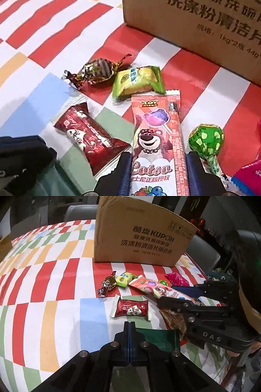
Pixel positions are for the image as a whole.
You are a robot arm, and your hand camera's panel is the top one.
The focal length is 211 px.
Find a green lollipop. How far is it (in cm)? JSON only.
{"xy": [206, 137], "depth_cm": 13.9}
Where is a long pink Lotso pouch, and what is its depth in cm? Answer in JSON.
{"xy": [156, 155], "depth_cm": 11.6}
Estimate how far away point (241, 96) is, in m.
0.185
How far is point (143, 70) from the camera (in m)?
0.175
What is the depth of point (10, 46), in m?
0.206
